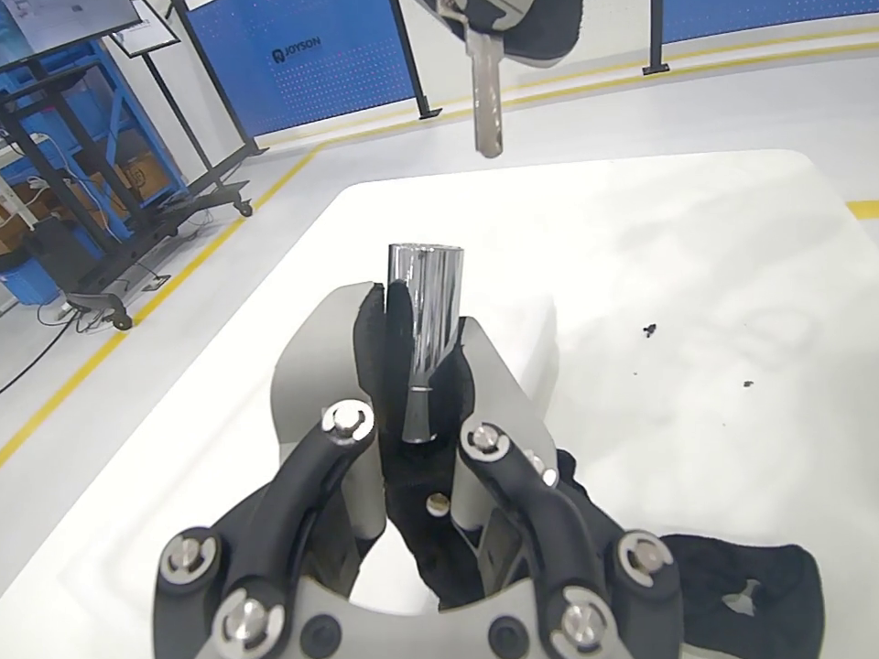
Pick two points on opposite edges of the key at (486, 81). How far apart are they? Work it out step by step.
Actual size ≈ 3.1 cm
Endpoints: (483, 34), (493, 157)
Apparent size = √((493 - 483)² + (157 - 34)²) = 123 px
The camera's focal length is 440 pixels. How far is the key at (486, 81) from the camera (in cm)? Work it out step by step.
Distance from the camera = focal length × actual size / apparent size = 440 × 3.1 / 123 = 11.1 cm
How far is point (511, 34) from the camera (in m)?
0.115
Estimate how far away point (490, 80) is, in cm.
11.2
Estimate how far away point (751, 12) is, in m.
2.188
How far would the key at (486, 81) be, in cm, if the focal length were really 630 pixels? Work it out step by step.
Distance from the camera = focal length × actual size / apparent size = 630 × 3.1 / 123 = 15.9 cm
